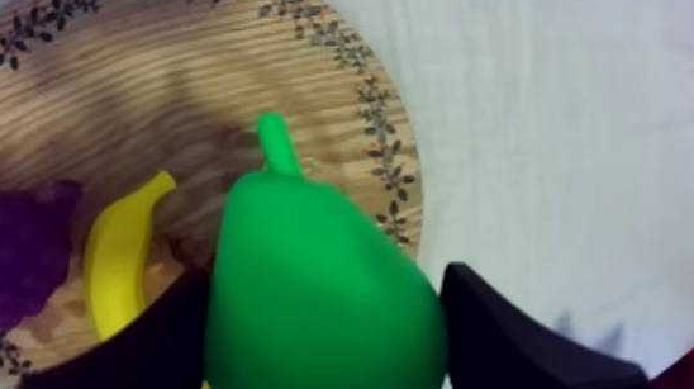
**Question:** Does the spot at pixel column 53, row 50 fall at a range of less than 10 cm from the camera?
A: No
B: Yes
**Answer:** A: No

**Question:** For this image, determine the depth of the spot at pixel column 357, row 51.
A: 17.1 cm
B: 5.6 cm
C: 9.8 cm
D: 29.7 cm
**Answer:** D: 29.7 cm

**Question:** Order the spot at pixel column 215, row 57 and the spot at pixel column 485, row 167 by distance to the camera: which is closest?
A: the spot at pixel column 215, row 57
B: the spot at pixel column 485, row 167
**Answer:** A: the spot at pixel column 215, row 57

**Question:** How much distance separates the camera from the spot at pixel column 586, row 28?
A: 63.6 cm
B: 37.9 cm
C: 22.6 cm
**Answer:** B: 37.9 cm

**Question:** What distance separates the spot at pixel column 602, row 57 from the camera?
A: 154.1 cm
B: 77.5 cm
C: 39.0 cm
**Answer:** C: 39.0 cm

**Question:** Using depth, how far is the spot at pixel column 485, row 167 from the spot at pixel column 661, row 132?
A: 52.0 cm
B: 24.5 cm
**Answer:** B: 24.5 cm

